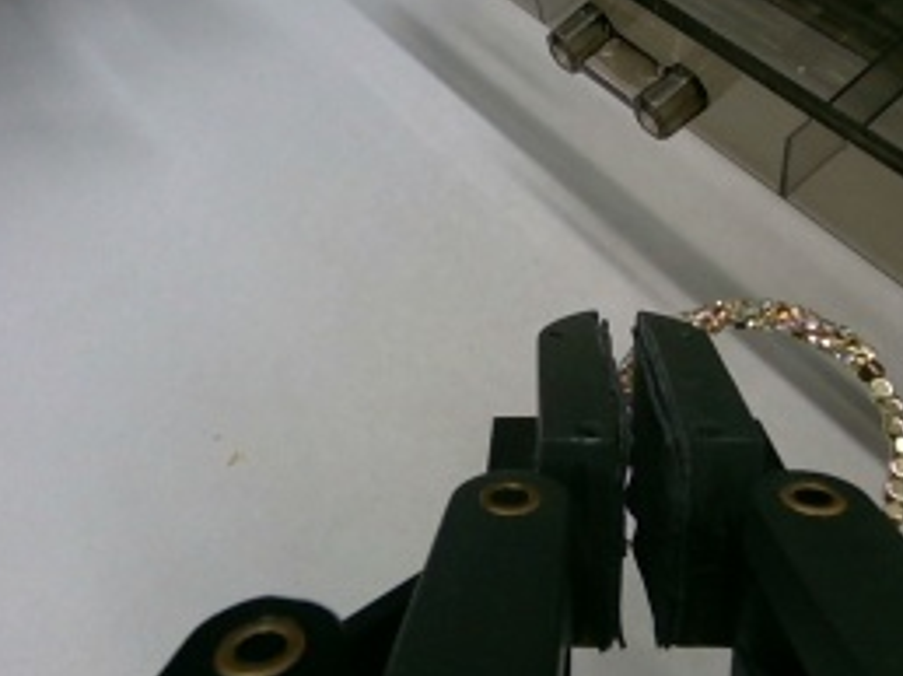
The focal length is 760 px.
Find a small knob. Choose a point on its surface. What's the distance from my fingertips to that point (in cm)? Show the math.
Where the fingertips would meet: at (611, 369), depth: about 11.2 cm
Small knob: at (673, 99), depth: about 13.7 cm
Forward = object depth - fingertip depth = 13.7 - 11.2 = 2.5 cm
Right of the fingertips: about 1.3 cm
Down from the fingertips: about -4.7 cm
Total distance = sqrt(forward^2 + right^2 + down^2) = sqrt(2.5^2 + 1.3^2 + (-4.7)^2) = 5.5 cm
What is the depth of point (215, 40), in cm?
24.4
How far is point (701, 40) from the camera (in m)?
0.128
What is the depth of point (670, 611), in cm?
7.9
